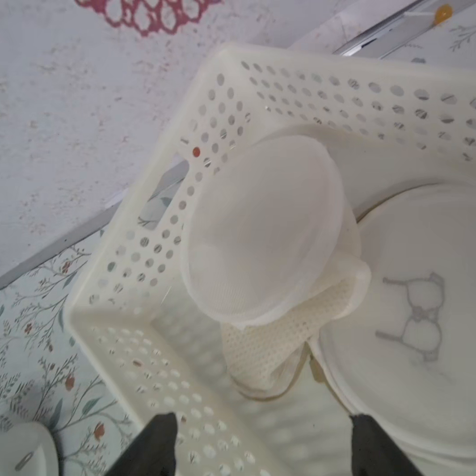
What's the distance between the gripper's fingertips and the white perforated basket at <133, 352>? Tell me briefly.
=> It's 18.3 centimetres.
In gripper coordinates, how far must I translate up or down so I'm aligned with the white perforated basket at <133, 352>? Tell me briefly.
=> Shift 8.2 centimetres down.
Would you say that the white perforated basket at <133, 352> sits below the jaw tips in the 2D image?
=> No.
